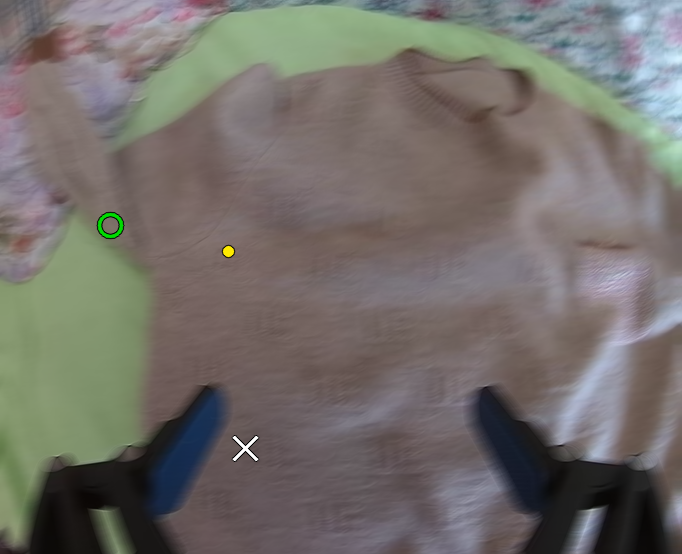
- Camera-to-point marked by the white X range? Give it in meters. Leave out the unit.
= 0.138
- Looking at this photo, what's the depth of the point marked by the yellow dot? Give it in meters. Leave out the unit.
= 0.186
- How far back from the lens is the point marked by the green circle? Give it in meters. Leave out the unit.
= 0.183
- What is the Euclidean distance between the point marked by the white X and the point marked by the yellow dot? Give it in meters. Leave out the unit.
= 0.118
